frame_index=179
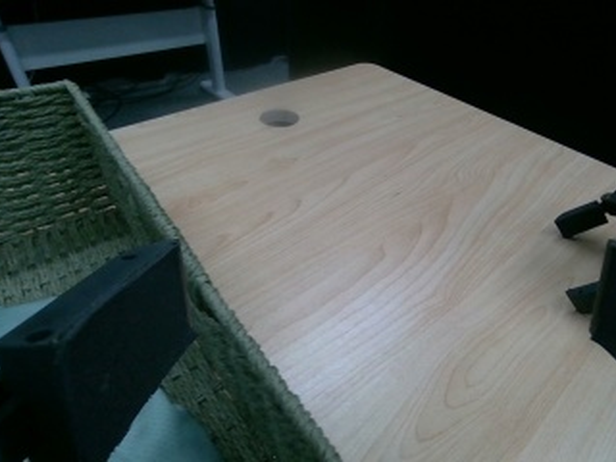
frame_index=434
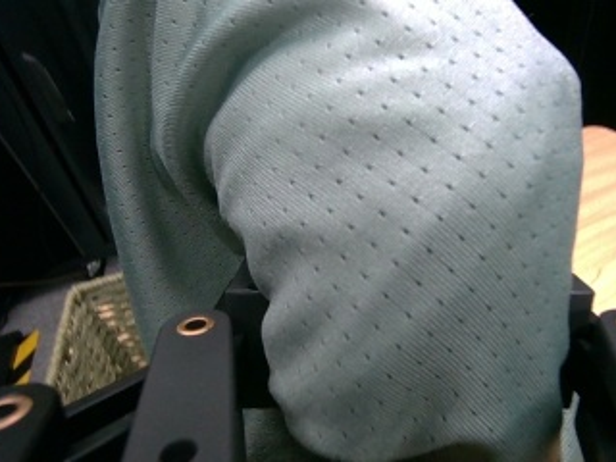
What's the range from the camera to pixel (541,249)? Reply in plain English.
That's 2.4 inches.
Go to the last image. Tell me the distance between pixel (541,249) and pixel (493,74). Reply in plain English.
The distance is about 1.1 inches.
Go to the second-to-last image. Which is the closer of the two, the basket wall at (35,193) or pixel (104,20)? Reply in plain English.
The closer one is the basket wall at (35,193).
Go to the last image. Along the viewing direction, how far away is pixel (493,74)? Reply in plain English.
Around 2.4 inches.
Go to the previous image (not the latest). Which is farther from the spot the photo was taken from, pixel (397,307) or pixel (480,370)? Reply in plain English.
Farther: pixel (397,307)
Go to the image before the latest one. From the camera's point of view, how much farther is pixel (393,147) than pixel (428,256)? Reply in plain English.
Around 5.5 inches, I think.
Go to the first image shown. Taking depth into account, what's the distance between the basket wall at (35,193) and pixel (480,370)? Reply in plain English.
Just about 14.0 inches.
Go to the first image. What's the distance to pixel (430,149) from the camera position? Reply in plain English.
Roughly 19.3 inches from the viewpoint.
